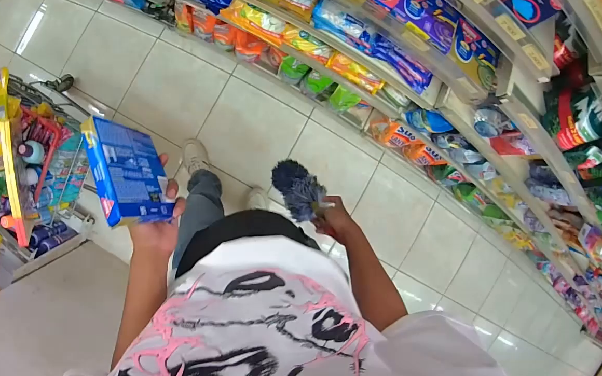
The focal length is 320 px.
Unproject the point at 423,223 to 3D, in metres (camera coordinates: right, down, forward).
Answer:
(0.645, 0.187, 1.580)

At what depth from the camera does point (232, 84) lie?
1.326m

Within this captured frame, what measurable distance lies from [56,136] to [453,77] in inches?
35.77

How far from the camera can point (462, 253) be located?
1592mm

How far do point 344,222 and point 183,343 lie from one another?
43.1 cm

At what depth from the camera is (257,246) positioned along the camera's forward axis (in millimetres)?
480

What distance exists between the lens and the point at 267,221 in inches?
20.07

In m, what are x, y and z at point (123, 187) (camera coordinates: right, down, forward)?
(-0.202, 0.002, 0.329)

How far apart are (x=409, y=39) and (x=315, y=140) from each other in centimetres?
85.4

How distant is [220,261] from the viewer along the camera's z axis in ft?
1.490

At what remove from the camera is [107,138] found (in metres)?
0.331

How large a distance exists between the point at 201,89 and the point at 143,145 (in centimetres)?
98.2

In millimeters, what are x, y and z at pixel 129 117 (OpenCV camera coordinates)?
(-753, -313, 1251)

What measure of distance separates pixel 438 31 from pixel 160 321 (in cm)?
65.7

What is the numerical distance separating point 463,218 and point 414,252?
1.063 feet

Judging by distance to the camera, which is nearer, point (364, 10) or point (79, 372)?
point (79, 372)

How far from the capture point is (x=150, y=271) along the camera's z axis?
1.318 feet

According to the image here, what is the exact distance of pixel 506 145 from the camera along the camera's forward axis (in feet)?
2.517

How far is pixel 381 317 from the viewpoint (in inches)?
16.89

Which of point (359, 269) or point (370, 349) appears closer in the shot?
point (370, 349)
